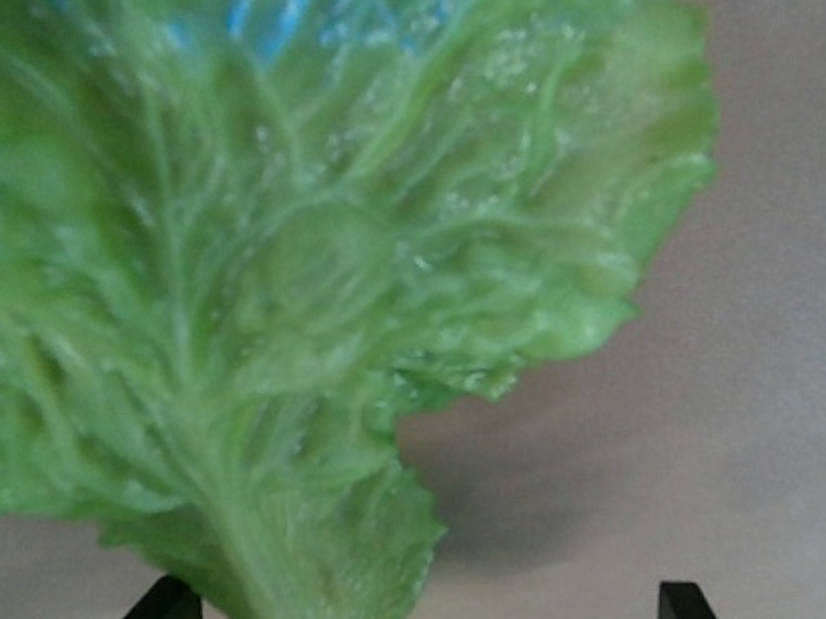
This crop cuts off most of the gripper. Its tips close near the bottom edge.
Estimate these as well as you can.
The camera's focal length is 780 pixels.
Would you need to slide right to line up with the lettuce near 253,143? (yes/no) No
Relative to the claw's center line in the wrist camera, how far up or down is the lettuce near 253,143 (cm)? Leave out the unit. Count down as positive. -8.7
